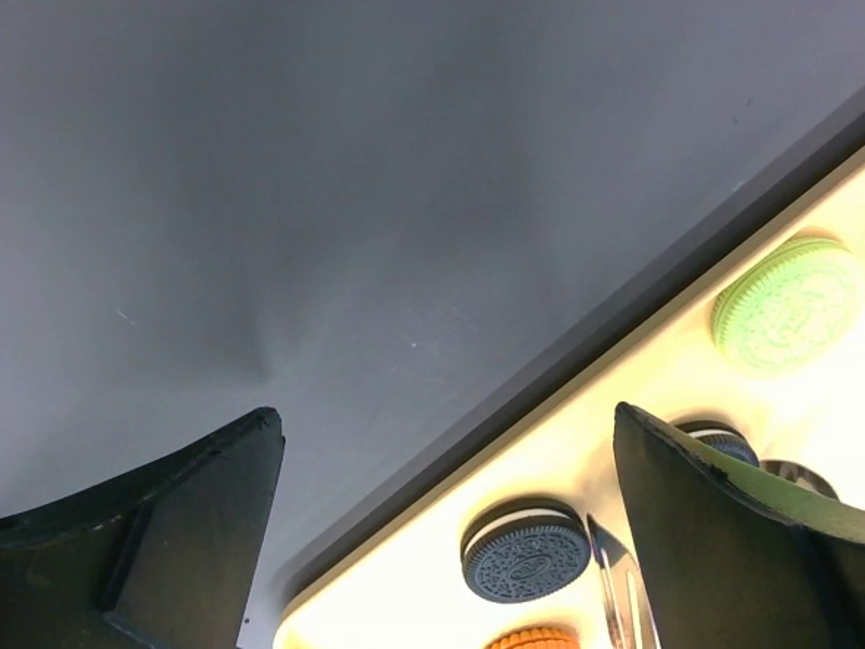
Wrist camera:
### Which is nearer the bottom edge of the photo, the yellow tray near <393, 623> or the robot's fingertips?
the yellow tray near <393, 623>

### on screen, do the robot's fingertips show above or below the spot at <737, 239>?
below

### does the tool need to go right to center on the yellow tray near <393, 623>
no

